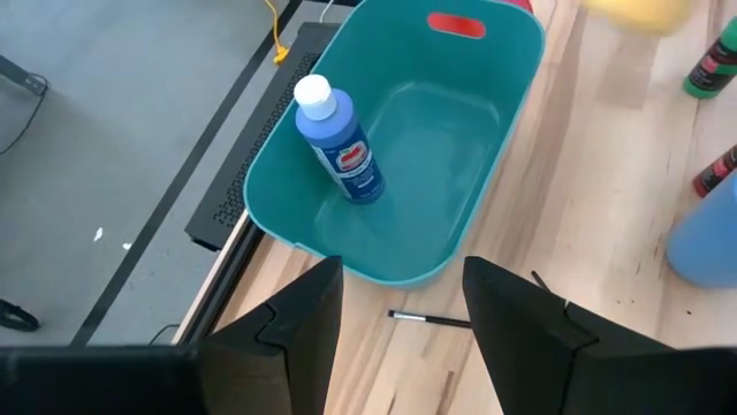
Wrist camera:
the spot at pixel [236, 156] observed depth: 2ft
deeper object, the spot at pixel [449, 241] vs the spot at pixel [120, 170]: The spot at pixel [120, 170]
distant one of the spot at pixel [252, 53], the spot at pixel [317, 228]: The spot at pixel [252, 53]
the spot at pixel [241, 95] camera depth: 6ft
